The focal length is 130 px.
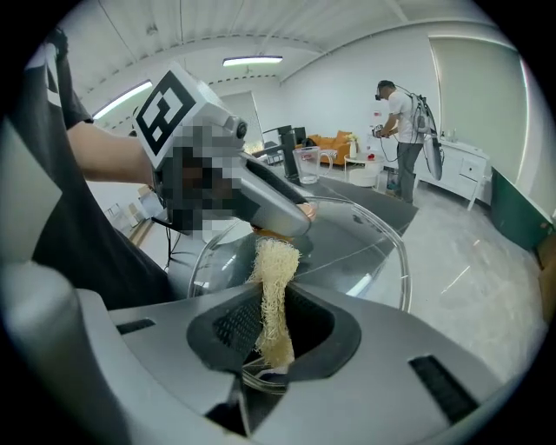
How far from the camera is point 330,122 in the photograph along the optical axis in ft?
8.77

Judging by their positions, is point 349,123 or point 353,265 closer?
point 353,265

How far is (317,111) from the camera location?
9.144 feet

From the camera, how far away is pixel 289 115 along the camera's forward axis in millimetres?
3662

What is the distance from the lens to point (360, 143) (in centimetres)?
236.4

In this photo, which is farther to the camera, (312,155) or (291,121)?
(291,121)

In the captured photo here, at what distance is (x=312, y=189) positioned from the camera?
348 millimetres

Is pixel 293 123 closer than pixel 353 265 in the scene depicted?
No

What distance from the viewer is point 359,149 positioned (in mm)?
2451

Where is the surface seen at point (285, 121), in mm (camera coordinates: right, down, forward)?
(239, -3258, 3732)

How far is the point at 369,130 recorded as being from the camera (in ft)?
6.09

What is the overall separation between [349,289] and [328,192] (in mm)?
243

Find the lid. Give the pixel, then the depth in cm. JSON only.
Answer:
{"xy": [356, 253], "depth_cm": 15.9}

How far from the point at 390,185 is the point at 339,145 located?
1.34 metres

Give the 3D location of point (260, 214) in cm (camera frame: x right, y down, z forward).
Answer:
(-1.5, -0.5, 10.7)

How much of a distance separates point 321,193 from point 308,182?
0.260 ft

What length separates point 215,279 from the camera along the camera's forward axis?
0.18 m

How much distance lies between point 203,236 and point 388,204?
1.383ft

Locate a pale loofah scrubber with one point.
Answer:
[271,296]
